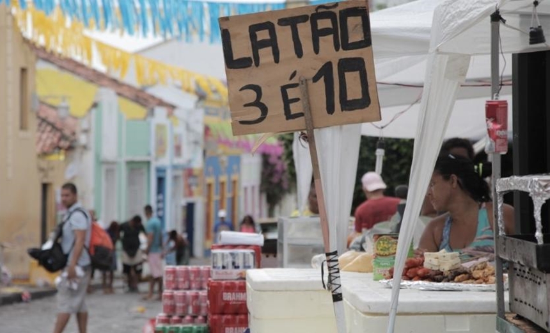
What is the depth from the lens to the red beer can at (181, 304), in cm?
1326.2
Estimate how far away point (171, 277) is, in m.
13.845
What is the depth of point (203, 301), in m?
13.300
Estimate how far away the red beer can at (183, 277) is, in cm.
1384.5
